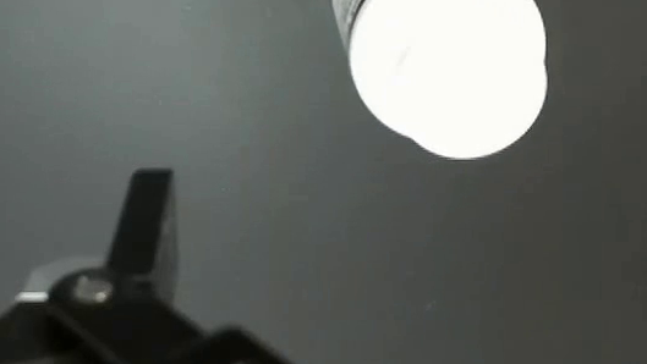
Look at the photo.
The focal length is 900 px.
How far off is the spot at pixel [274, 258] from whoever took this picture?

~38.5cm

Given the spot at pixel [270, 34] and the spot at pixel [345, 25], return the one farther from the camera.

The spot at pixel [270, 34]

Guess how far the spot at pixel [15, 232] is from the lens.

~36.9cm

